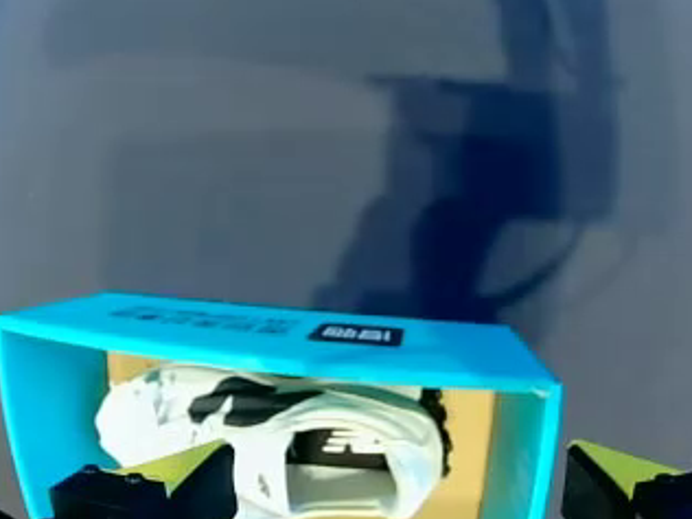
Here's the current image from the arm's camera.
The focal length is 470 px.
Please report the distance between the lens and the white shoe at (287,439).
(A) 27 cm (B) 15 cm (C) 8 cm (D) 5 cm
=> (A)
Need depth of the spot at pixel (454,406) from the camera.
(A) 70 cm (B) 35 cm
=> (B)
Checking: how far is the spot at pixel (27,257) from my camera right now?
(A) 90 cm (B) 42 cm
=> (B)
Work out how far the spot at pixel (526,471) is from the camera's viewpoint.
(A) 5 cm (B) 22 cm (C) 11 cm (D) 46 cm
=> (B)
How far is the spot at pixel (342,121) from where the picture was taken?
(A) 10 cm (B) 36 cm (C) 68 cm (D) 19 cm
=> (B)
